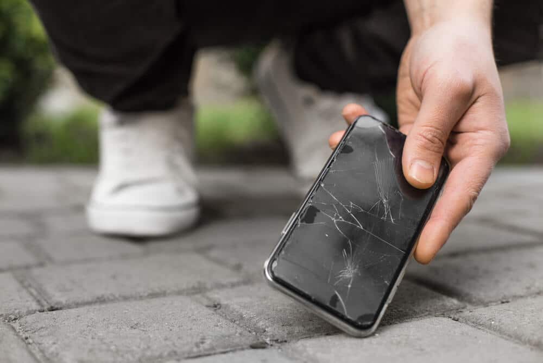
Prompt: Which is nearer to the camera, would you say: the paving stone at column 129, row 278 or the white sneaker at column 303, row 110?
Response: paving stone

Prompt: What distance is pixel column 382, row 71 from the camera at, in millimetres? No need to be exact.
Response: 949

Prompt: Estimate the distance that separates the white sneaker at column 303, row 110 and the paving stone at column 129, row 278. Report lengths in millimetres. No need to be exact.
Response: 403

